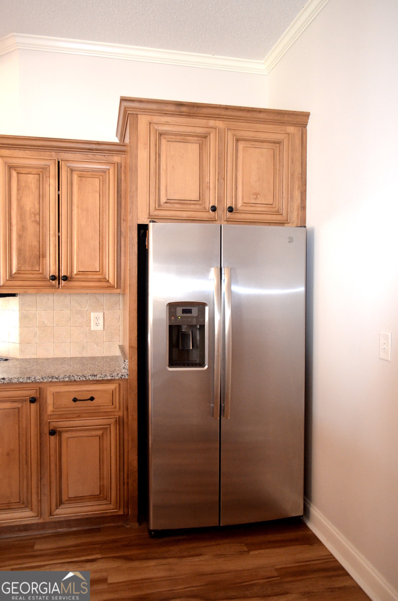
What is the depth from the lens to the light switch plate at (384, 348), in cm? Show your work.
Opposite edges: (385, 331), (384, 360)
Real span parallel to the image plane ≈ 12.2 cm
Span in the image = √((385 - 384)² + (360 - 331)²) = 29 px
Focal length ≈ 450 px
Distance = focal length × real span / span in the image = 450 × 12.2 / 29 = 189.3 cm
